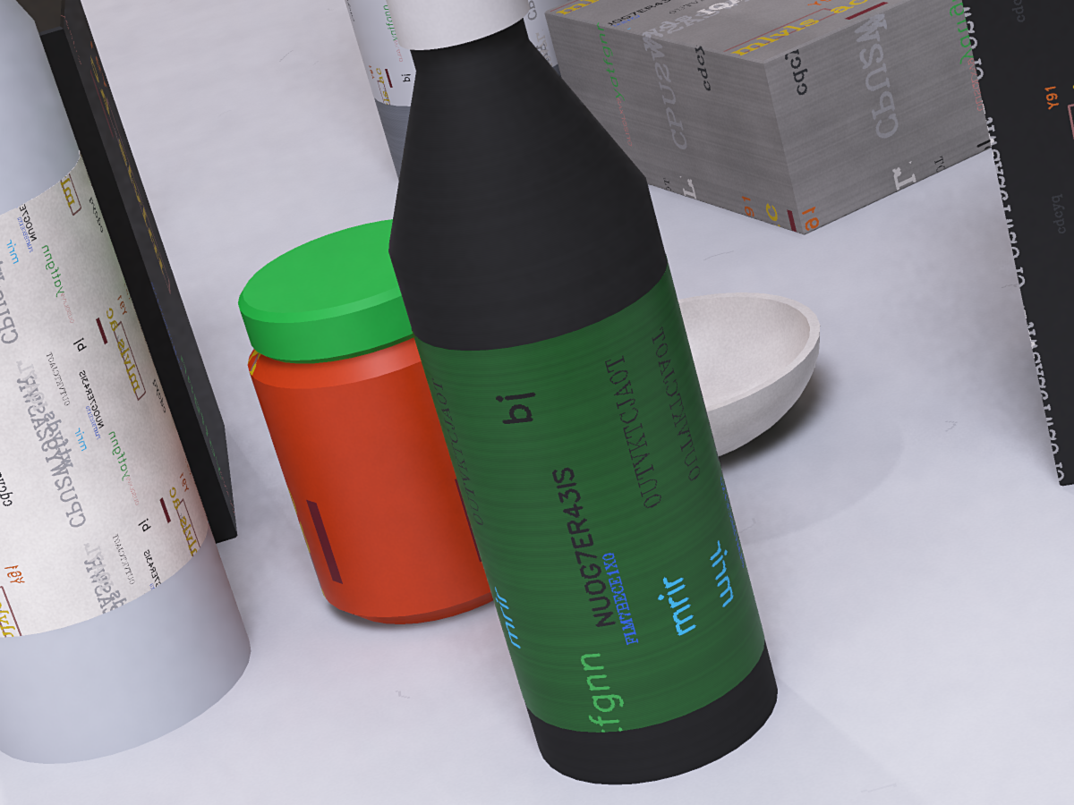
Question: For this photo, is the box seen at (778, 97) or the jar seen at (360, 431) closer to the camera?
Answer: the jar

Question: I need to know which of the spot at pixel (63, 73) and the bottle seen at (571, 408) is farther from the camera.
Answer: the spot at pixel (63, 73)

Question: How far is the bottle seen at (571, 408) to the jar seen at (360, 431)?
Answer: 126 mm

